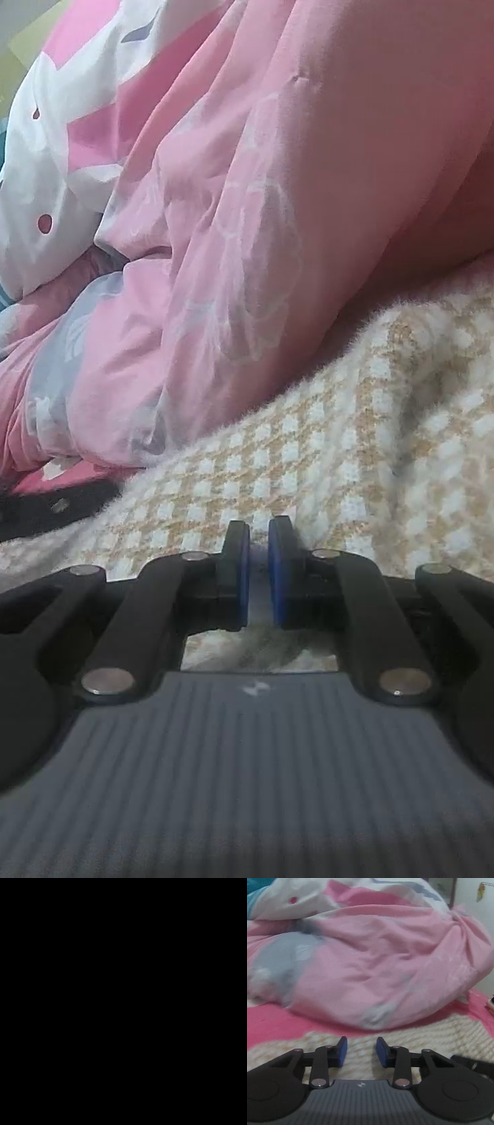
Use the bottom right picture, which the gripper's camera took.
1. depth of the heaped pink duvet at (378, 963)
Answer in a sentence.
From the look of it, the heaped pink duvet at (378, 963) is 24.5cm from the camera.
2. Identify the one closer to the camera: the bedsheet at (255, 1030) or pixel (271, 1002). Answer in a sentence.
Looking at the bedsheet at (255, 1030) and pixel (271, 1002), the camera sits closer to the bedsheet at (255, 1030).
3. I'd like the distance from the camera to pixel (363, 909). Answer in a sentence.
From where the picture was taken, pixel (363, 909) is about 27.3cm away.
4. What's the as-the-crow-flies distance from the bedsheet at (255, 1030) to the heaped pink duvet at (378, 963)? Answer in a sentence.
The estimated distance from the heaped pink duvet at (378, 963) to the bedsheet at (255, 1030) is 23.3cm.
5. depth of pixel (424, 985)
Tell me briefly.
The distance from the camera to pixel (424, 985) is 21.5cm.
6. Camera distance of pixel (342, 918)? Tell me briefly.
Pixel (342, 918) sits 27.3cm from the camera.
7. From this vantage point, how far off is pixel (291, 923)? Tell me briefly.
The distance from the camera to pixel (291, 923) is 27.9cm.
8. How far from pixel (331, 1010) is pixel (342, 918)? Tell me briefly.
The distance of pixel (342, 918) from pixel (331, 1010) is about 21.3cm.
